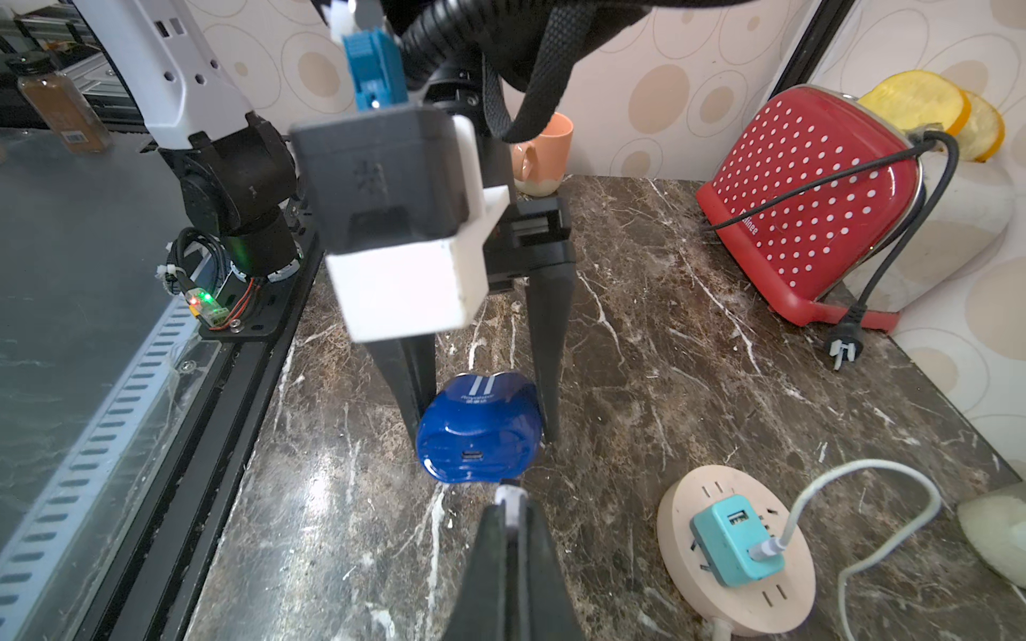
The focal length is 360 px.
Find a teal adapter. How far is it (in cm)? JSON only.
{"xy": [732, 546], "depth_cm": 21.4}
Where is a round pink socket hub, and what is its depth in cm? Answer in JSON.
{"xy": [777, 599], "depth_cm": 24.0}
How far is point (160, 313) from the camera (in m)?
0.36
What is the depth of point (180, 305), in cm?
37.0
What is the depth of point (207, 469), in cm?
28.0
